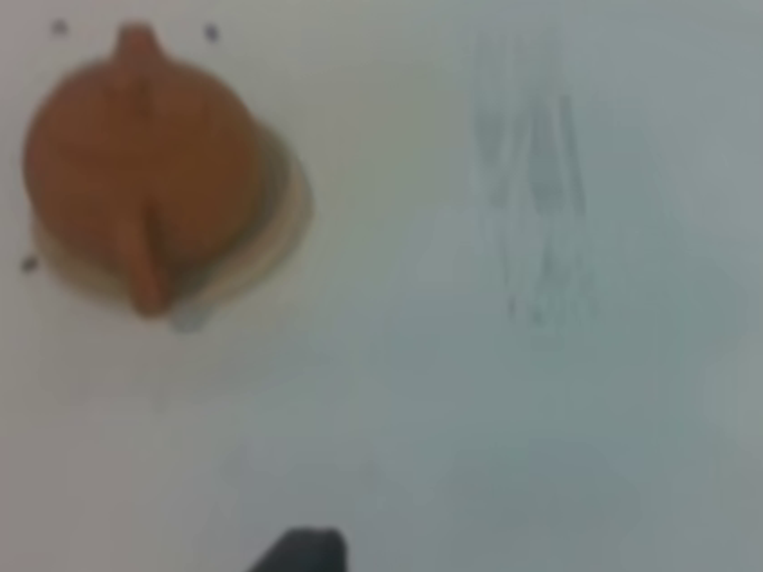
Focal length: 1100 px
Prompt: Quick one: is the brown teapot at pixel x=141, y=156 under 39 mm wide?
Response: no

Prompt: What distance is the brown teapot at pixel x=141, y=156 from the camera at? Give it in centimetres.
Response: That's 40.1 cm.

